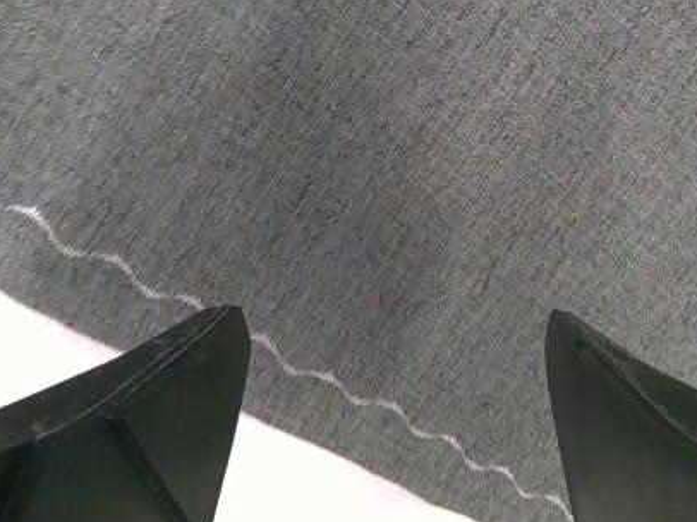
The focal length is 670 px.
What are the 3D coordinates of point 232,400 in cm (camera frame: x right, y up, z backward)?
(-2.3, -2.9, -13.7)

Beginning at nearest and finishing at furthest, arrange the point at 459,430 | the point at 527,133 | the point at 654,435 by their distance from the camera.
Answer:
1. the point at 654,435
2. the point at 527,133
3. the point at 459,430

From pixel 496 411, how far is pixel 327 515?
0.207 feet

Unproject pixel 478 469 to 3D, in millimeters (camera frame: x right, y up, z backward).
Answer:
(42, -68, -211)

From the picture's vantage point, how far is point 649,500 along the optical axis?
76 mm

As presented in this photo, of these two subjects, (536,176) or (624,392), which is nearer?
(624,392)

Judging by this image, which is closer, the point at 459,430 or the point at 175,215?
the point at 175,215

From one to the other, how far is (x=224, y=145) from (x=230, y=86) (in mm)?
15

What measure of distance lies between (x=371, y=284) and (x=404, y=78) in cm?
5.8

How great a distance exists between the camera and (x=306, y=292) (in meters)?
0.190

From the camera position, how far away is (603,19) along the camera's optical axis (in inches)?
7.01

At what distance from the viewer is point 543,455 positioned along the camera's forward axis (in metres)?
0.212

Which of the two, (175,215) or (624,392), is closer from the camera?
(624,392)

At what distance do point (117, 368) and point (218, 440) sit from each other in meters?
0.032

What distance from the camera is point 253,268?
0.614ft

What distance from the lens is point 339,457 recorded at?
20.4 cm

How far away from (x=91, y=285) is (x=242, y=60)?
0.237 feet

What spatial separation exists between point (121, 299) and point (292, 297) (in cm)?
4.6

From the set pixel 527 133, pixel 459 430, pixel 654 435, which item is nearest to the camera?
pixel 654 435

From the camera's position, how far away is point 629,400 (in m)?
0.086

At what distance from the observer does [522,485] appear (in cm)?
21.4

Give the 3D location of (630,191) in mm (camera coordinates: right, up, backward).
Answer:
(86, 21, -192)

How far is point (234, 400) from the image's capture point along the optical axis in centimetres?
13.9
